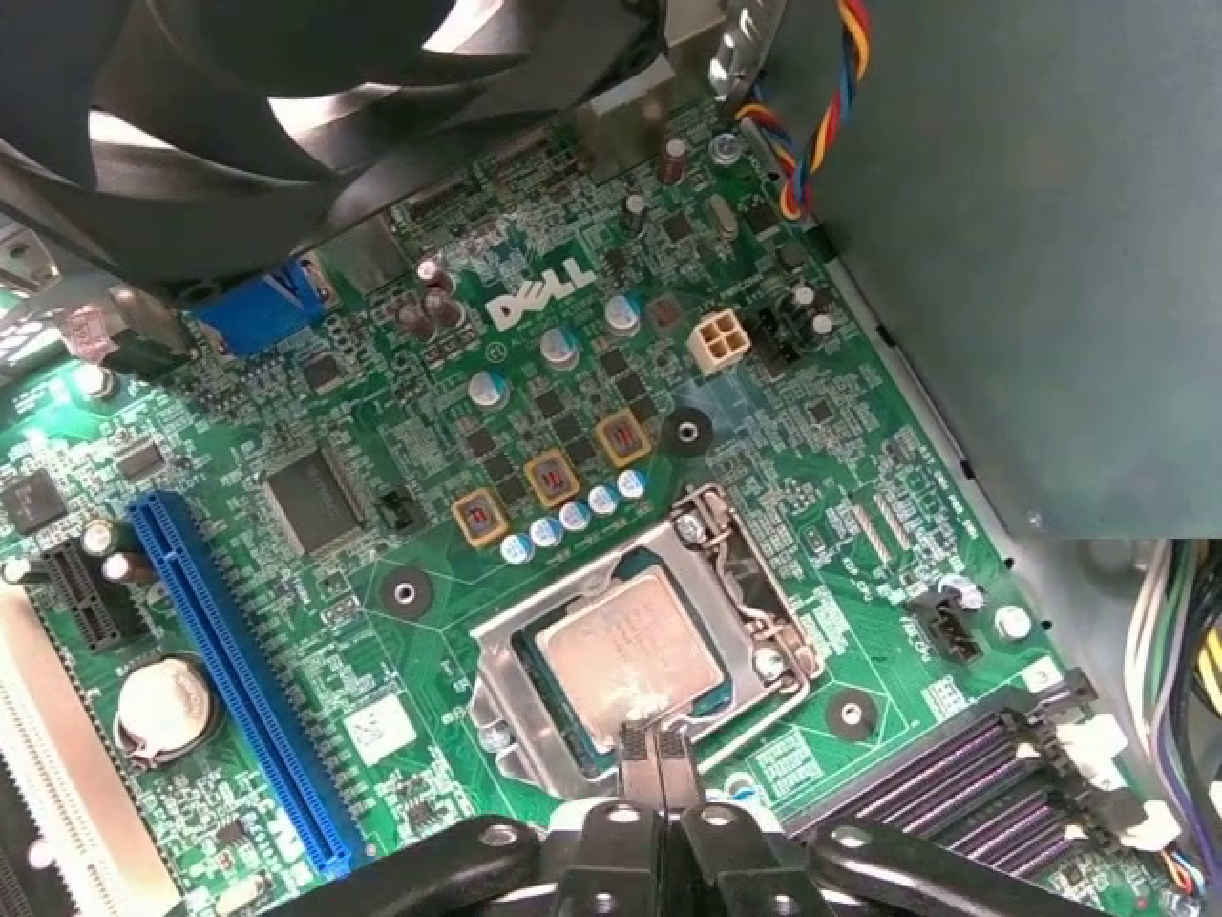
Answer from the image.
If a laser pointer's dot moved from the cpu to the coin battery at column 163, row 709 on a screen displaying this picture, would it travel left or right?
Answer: left
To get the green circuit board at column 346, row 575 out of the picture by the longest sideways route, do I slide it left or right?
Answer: right
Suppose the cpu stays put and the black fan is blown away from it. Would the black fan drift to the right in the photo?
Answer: no
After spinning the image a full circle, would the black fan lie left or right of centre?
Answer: left
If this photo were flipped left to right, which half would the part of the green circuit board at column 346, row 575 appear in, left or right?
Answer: right
